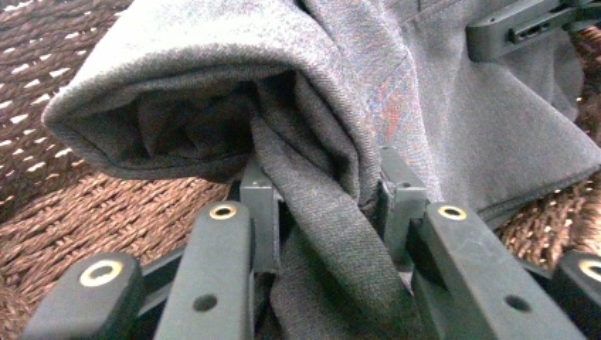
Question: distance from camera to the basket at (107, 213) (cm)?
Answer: 20.5 cm, roughly.

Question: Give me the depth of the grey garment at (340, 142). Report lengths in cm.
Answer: The grey garment at (340, 142) sits about 8.8 cm away.

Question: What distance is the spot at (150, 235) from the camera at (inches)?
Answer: About 8.1 in from the camera.

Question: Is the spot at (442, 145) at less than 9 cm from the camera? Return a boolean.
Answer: False

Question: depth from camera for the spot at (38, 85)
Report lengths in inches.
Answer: 6.4 in from the camera.

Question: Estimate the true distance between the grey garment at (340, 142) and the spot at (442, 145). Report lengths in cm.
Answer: I get 13.3 cm.

